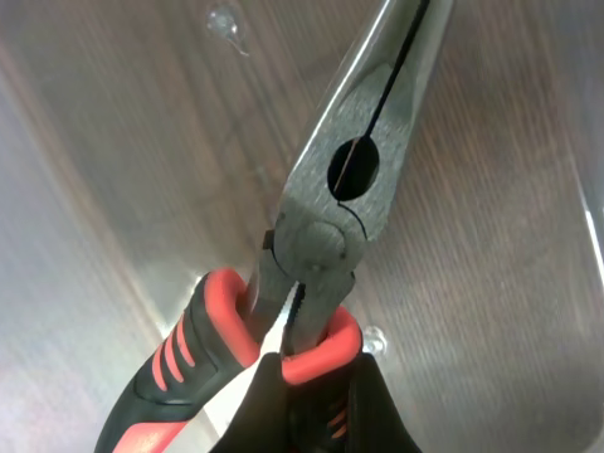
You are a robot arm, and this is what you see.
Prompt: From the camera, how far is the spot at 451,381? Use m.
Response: 0.151 metres.

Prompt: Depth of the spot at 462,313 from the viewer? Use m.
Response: 0.141 metres.

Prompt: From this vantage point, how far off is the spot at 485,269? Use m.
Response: 0.134 metres.

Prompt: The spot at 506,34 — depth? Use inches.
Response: 4.4 inches.

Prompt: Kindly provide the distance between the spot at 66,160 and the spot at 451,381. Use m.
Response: 0.166 metres.

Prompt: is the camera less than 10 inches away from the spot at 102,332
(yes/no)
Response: Yes.

